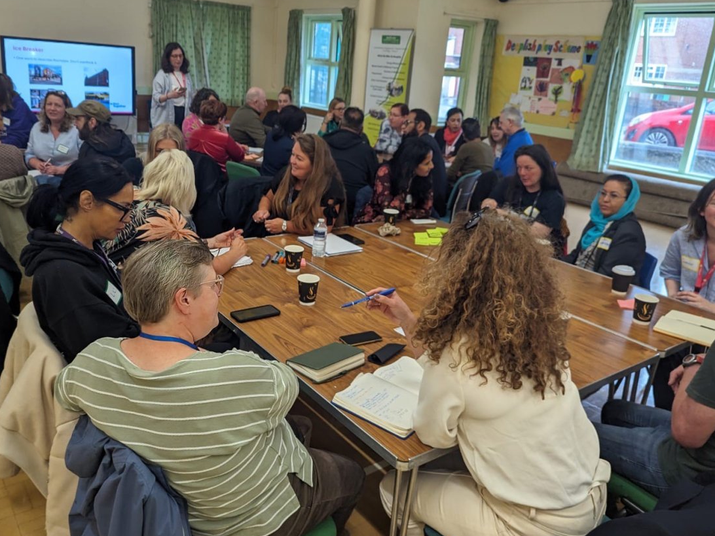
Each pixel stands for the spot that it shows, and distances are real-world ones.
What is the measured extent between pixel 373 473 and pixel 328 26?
8.50m

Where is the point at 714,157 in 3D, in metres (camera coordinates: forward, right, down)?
(6.58, 4.19, -1.30)

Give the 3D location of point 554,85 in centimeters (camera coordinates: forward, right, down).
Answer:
(744, 260, -241)

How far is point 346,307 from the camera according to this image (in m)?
2.25

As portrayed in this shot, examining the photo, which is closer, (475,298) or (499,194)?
(475,298)

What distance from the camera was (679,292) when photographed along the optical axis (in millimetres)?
2687

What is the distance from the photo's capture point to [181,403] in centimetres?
120

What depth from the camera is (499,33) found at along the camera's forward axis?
794 centimetres

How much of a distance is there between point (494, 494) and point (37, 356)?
1228 mm

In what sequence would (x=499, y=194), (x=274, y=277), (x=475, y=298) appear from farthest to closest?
1. (x=499, y=194)
2. (x=274, y=277)
3. (x=475, y=298)

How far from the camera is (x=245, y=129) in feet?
19.4

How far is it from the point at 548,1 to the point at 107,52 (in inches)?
232

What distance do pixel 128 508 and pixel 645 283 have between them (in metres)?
2.69

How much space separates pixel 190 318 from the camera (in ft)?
4.51

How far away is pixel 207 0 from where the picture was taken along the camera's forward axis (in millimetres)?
8673

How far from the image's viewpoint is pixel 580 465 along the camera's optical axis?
4.70 ft

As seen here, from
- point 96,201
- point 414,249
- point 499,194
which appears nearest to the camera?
point 96,201

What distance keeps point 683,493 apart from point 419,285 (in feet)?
2.54

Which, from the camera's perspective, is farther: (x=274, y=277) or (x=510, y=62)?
(x=510, y=62)

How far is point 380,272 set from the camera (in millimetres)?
2699

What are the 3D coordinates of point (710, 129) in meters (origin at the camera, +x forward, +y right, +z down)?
(6.57, 4.13, -1.63)

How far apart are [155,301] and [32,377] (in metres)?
0.49

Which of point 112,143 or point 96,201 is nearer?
point 96,201
